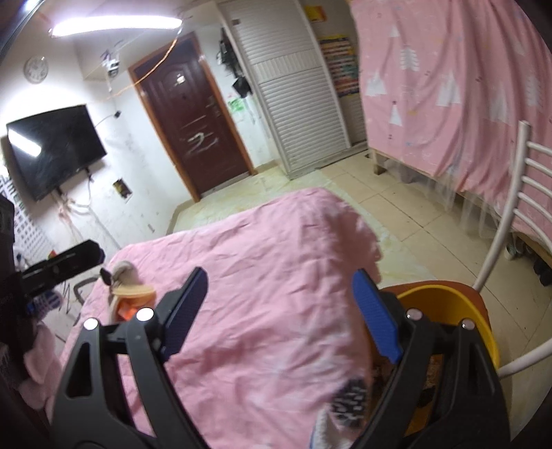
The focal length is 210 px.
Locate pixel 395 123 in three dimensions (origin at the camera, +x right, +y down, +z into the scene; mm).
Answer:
(783, -634, 1183)

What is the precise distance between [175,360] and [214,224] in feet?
0.85

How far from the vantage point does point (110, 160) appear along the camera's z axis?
1469mm

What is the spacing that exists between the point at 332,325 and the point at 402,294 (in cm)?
16.8

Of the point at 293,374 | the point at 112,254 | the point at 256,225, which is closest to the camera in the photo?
the point at 293,374

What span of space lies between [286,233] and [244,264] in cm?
6.8

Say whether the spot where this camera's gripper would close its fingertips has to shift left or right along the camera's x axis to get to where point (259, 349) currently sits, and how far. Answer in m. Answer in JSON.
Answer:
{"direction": "left", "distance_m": 0.020}

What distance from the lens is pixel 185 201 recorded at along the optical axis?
2.68m

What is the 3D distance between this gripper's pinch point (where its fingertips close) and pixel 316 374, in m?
0.09

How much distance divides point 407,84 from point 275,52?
121.9 cm

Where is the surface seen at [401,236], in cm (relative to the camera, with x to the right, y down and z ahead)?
(72.6, 11.4, 111.6)

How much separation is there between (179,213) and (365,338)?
2809mm

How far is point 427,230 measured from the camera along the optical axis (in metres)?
1.06

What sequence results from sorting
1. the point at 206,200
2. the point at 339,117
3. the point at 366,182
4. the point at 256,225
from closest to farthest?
1. the point at 256,225
2. the point at 366,182
3. the point at 339,117
4. the point at 206,200

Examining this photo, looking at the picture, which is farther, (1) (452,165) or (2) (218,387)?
(1) (452,165)

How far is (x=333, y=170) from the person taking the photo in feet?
6.77

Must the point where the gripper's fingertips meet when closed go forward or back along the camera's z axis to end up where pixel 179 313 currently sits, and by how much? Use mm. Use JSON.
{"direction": "back", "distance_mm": 54}

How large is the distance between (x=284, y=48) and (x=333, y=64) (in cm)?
53.6

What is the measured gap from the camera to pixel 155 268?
0.34 metres

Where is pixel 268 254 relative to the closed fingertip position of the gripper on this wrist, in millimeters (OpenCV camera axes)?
(-15, 10, 138)

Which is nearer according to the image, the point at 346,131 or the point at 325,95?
the point at 325,95

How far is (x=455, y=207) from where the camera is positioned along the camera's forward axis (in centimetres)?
102.7

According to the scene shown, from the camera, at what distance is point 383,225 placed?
1.25 m

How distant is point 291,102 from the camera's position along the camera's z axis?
5.887 feet

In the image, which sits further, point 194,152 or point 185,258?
point 194,152

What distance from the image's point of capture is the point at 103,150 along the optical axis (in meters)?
1.27

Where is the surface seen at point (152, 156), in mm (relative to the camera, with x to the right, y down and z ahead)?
(-1604, -766, 2248)
